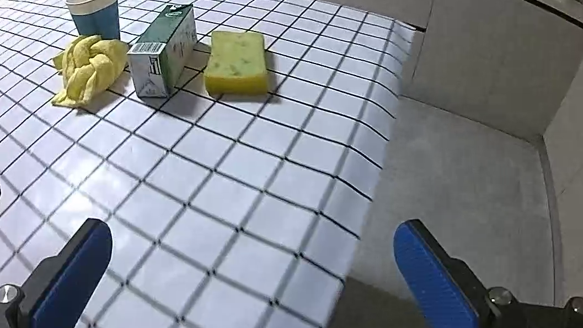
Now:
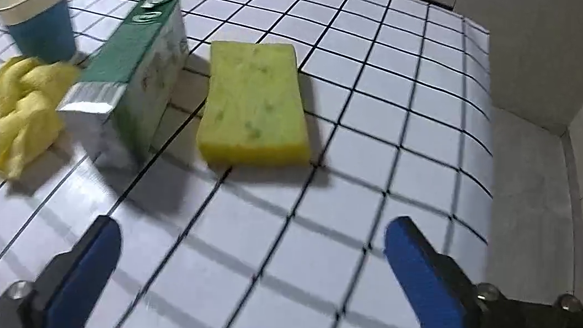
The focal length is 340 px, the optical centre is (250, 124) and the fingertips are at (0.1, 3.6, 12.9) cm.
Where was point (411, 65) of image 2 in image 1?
[343, 47]
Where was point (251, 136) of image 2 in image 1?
[235, 74]
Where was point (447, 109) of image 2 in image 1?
[364, 70]
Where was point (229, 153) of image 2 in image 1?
[221, 82]
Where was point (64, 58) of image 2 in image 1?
[116, 38]
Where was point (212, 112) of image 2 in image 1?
[212, 64]
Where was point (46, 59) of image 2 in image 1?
[105, 37]
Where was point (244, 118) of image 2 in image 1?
[231, 66]
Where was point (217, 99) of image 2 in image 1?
[215, 57]
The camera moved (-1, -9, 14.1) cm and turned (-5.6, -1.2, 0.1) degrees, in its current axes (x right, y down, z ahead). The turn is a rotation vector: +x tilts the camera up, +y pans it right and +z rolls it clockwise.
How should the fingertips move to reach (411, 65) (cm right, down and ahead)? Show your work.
In image 1: (343, 47)
Lens distortion: too large to triangulate
Estimated depth ≈ 26.9 cm
Right of the camera ≈ 14.0 cm
Down from the camera ≈ -5.2 cm
From the fingertips = (right, down, depth) − fingertips = (14.0, -5.2, 26.9) − (0.1, 3.6, 12.9) = (13.9, -8.8, 14.0) cm
If I closed now, would that point be between the fingertips? no
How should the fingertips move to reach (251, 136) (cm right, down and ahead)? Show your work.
In image 1: (235, 74)
Lens distortion: small
Corrected for the turn = (235, 74) rotated by (5.6, 1.2, -0.1) degrees = (242, 40)
Parallax in y = 40 − 136 = -96 px
Pixels from centre = 40 − 124 = -84 px
Depth = (focal length × move down − pixels from centre × move ahead) / parallax = (340 × (-9) − (-84) × 14.1) / (-96) = (-3060 − (-1184.4)) / (-96) = -1875.6 / (-96) = 19.5 cm
Right of the camera = (x − centre x) × depth / focal length = (251 − 250) × 19.5 / 340 = 0.1 cm
Down from the camera = (y − centre y) × depth / focal length = (136 − 124) × 19.5 / 340 = 0.7 cm
From the fingertips = (right, down, depth) − fingertips = (0.1, 0.7, 19.5) − (0.1, 3.6, 12.9) = (0.0, -2.9, 6.6) cm
If I closed now, would that point be between the fingertips? no
